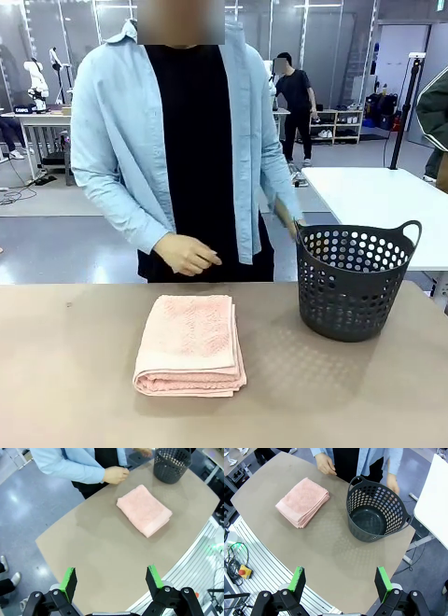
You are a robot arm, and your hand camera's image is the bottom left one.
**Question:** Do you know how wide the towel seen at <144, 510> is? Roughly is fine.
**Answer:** Approx. 244 millimetres

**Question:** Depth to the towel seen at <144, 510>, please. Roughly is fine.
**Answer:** Approx. 619 millimetres

